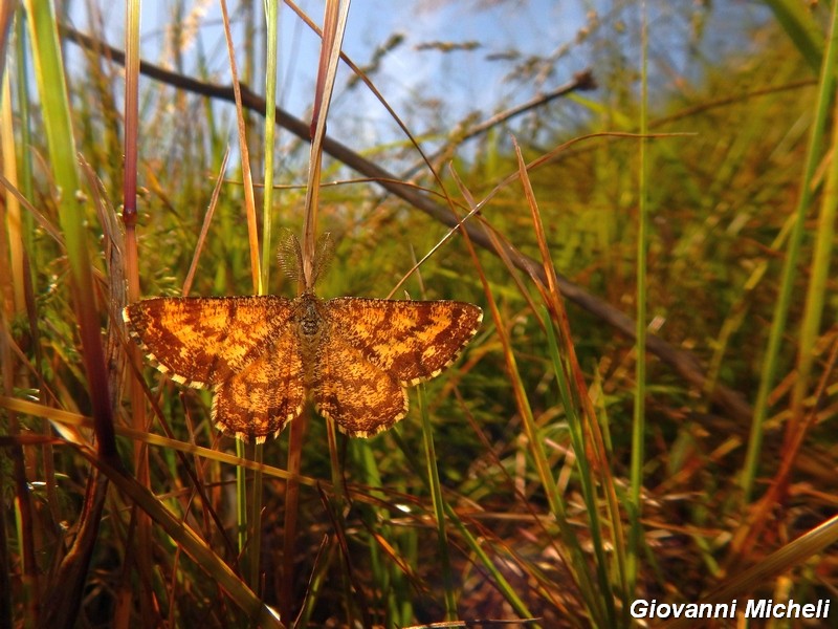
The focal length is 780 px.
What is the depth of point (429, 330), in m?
0.067
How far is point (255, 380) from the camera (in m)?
0.064
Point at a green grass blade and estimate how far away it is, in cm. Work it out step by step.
Location: (438, 506)
Endpoints: (421, 385), (453, 620)
Size in the image = sqrt((453 - 421)^2 + (620 - 385)^2) = 237 px
True size ≈ 1.9 cm
Depth = focal length * true size / size in the image = 780 * 1.9 / 237 = 6.3 cm
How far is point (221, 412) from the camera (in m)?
0.062
